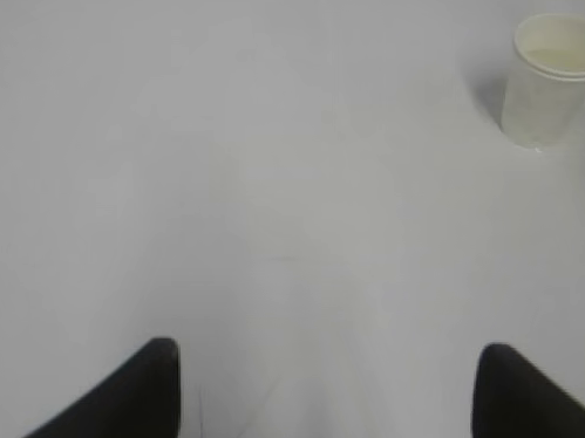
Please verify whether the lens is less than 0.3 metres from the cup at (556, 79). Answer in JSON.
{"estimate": false}
